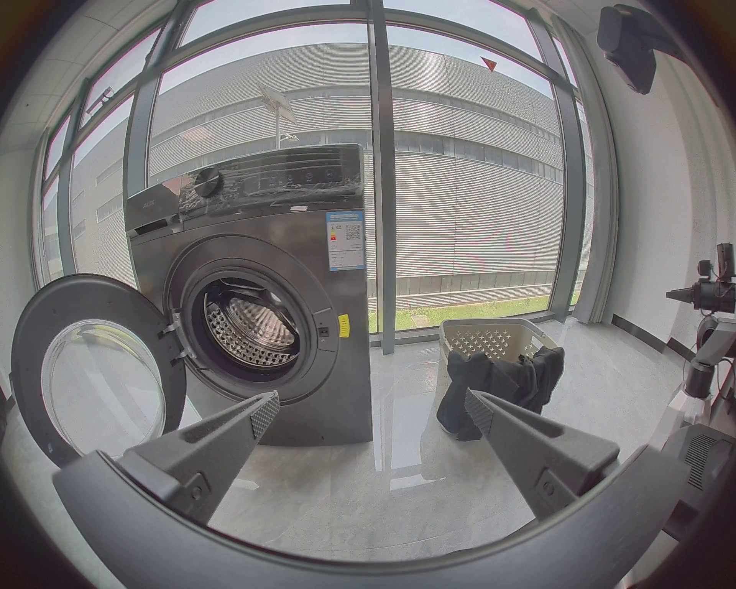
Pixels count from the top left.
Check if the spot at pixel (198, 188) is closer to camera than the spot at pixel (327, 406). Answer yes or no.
Yes
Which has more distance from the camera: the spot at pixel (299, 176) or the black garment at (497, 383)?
The black garment at (497, 383)
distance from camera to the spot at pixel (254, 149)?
About 78.1 centimetres
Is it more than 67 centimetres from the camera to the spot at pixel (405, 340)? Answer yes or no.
Yes
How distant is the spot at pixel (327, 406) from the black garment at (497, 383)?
About 45.4 centimetres
